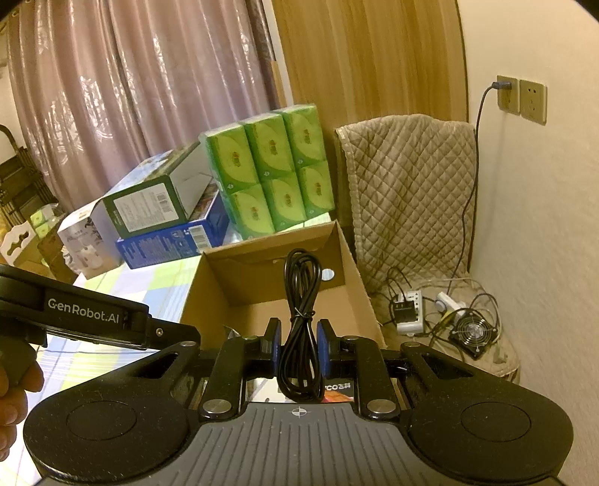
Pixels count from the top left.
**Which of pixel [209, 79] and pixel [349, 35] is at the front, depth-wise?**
Pixel [349, 35].

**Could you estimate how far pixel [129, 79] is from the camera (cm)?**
110.1 cm.

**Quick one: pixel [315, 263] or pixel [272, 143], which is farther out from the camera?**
Pixel [272, 143].

